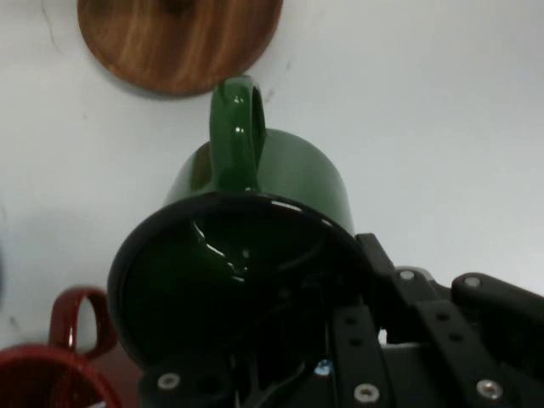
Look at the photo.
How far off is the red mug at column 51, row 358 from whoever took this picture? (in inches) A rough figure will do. roughly 9 inches
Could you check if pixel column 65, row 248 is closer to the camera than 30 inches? yes
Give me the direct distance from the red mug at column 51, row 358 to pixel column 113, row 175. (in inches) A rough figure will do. roughly 5 inches
